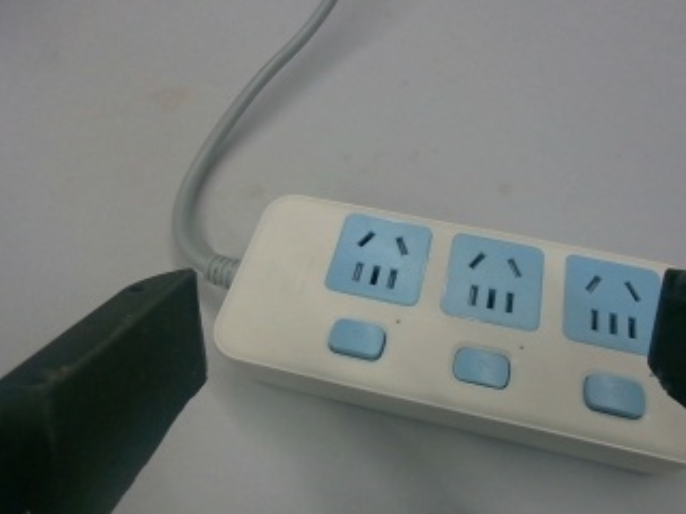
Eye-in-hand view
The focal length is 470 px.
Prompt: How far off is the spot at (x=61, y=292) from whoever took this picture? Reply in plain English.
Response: Its depth is about 215 millimetres.

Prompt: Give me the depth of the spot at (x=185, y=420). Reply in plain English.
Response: About 181 millimetres from the camera.

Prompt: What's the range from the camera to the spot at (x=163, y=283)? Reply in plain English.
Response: It's 86 millimetres away.

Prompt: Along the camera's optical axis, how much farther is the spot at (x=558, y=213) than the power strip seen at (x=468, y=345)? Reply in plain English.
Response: It's 59 millimetres deeper.

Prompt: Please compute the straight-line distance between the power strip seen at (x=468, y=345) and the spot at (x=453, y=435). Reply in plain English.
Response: Around 38 millimetres.

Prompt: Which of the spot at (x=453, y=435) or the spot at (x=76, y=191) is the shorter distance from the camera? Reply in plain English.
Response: The spot at (x=453, y=435), by the look of it.

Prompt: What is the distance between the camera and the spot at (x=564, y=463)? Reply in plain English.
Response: It's 159 millimetres away.

